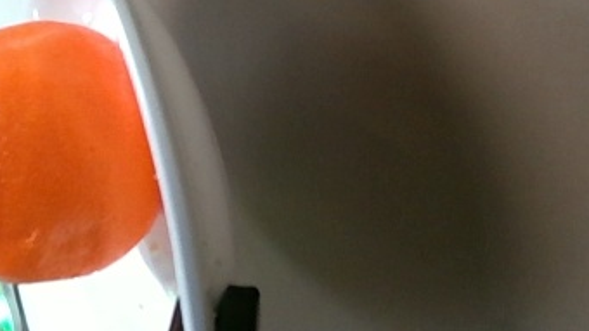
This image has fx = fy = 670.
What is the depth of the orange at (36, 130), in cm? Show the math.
Actual size ≈ 6.9 cm
Edges: (14, 27), (67, 276)
Size in pixels = √((67 − 14)² + (276 − 27)²) = 255 px
Depth = focal length × actual size / size in pixels = 670 × 6.9 / 255 = 18.1 cm
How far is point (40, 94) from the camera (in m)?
0.17
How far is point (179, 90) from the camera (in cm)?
15.3
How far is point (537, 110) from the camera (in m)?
0.14
